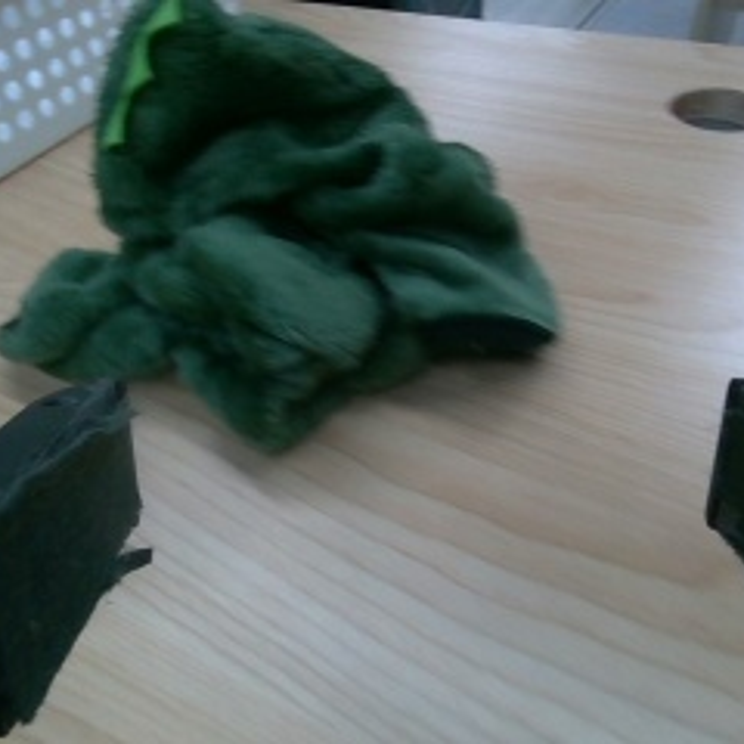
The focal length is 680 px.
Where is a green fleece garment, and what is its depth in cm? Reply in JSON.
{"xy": [320, 268], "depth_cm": 20.0}
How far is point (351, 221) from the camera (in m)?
0.201
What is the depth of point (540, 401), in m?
0.220
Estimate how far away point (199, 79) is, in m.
0.192
